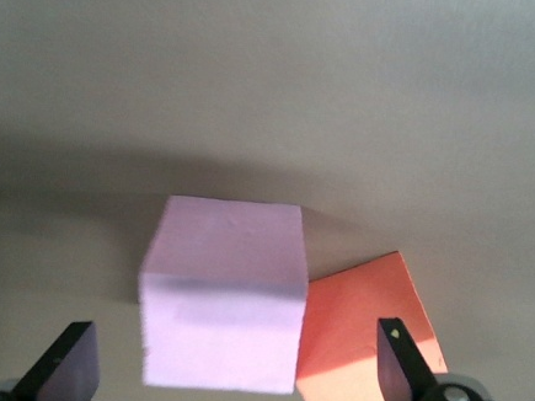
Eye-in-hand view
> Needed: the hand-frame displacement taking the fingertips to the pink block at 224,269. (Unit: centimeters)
left by 1, then up by 1, then forward by 2
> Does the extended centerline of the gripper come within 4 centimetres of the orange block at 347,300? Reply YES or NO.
NO
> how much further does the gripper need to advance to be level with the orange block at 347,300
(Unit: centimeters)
6
